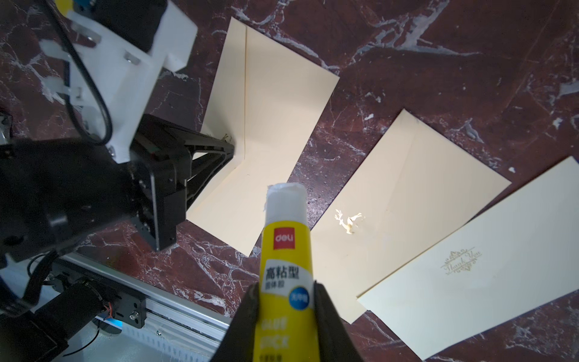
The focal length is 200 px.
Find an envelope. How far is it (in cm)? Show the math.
Location: (419, 186)
Edges: (355, 171), (425, 250)
Apparent size = √((425 - 355)² + (250 - 171)²) = 106 px
True size ≈ 10.6 cm
Depth = focal length · true size / apparent size = 200 · 10.6 / 106 = 20.0 cm
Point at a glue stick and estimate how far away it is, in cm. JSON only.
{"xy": [286, 328], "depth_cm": 7.0}
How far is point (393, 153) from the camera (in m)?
0.187
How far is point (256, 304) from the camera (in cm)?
7.8
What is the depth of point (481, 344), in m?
0.227
